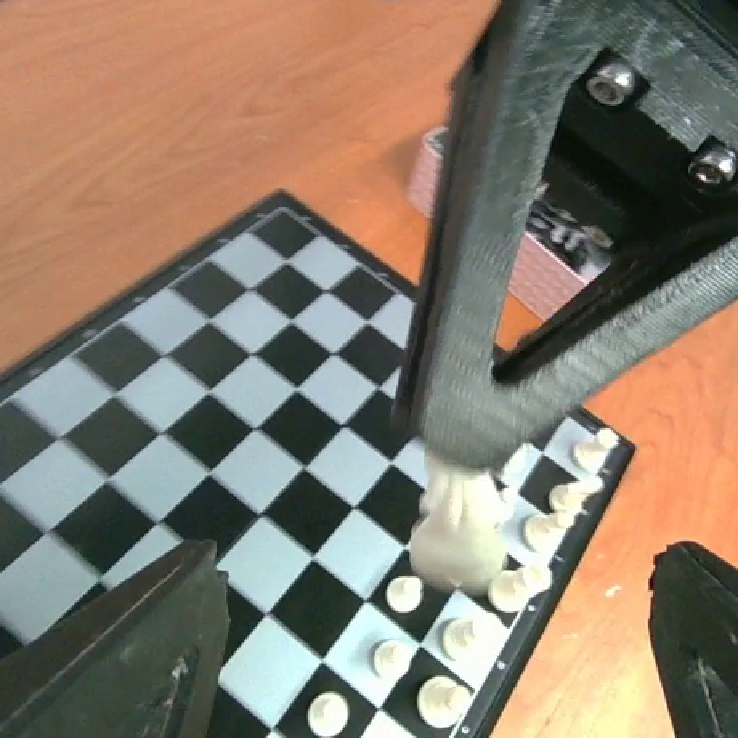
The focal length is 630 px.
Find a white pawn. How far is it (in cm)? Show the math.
Location: (512, 586)
Opposite edges: (492, 605), (544, 564)
Size in the image = sqrt((544 - 492)^2 + (605 - 564)^2) = 66 px
Physical size: about 3.4 cm
Depth = focal length * physical size / size in the image = 630 * 3.4 / 66 = 32.5 cm
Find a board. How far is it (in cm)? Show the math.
Location: (214, 408)
Opposite edges: (40, 351), (508, 692)
Size in the image = sqrt((508 - 40)^2 + (692 - 351)^2) = 579 px
Physical size: about 28.0 cm
Depth = focal length * physical size / size in the image = 630 * 28.0 / 579 = 30.5 cm
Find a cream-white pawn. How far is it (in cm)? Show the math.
Location: (445, 698)
Opposite edges: (419, 691), (463, 713)
Size in the image = sqrt((463 - 419)^2 + (713 - 691)^2) = 49 px
Physical size: about 2.2 cm
Depth = focal length * physical size / size in the image = 630 * 2.2 / 49 = 28.3 cm
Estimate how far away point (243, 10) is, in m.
0.540
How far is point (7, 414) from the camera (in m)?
0.292
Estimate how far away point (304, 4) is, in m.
0.571
